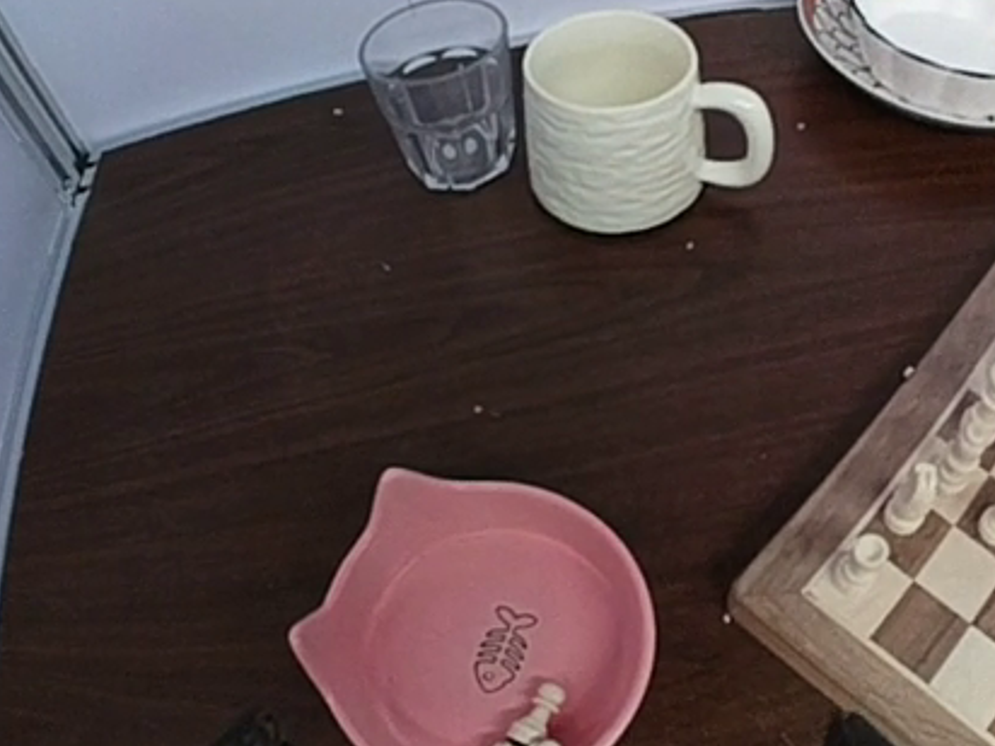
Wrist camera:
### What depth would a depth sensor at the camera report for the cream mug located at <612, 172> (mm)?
405 mm

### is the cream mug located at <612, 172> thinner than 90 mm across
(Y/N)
N

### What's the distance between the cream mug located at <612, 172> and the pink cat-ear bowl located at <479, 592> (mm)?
214 mm

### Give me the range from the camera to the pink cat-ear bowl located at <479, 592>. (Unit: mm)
327 mm

